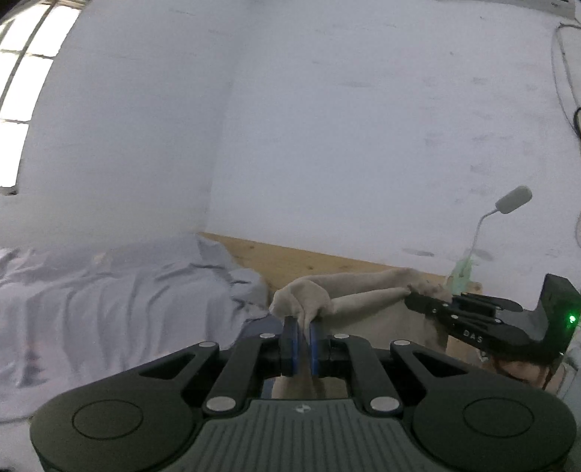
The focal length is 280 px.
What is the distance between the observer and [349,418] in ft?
0.168

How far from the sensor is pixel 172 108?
135.4 cm

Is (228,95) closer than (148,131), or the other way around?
(148,131)

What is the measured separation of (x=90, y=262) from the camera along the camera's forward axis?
3.029ft

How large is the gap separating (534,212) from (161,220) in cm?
168.3

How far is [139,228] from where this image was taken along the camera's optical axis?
1289mm

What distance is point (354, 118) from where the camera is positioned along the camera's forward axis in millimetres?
1112

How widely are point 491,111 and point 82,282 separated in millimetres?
1643

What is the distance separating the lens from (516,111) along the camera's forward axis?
71.1 cm

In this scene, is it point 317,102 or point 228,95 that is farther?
point 228,95

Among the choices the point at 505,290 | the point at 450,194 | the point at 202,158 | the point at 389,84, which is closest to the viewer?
the point at 505,290

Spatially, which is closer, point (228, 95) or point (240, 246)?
point (240, 246)

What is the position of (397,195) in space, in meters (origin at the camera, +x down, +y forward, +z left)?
(-0.155, 0.980, -0.398)

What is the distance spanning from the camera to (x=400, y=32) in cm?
99.5

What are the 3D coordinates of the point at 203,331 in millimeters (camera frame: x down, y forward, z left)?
(326, 891, 302)

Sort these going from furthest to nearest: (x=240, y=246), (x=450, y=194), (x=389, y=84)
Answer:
1. (x=240, y=246)
2. (x=389, y=84)
3. (x=450, y=194)

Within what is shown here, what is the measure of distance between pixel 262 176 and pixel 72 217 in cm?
97.3

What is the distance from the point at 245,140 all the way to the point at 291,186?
0.467m

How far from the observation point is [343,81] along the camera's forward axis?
1157mm

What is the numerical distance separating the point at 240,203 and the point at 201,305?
26.29 inches

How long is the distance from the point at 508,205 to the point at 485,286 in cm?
40.7

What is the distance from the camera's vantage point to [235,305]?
40.24 inches

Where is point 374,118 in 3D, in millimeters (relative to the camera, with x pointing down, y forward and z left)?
(-495, 1056, -344)
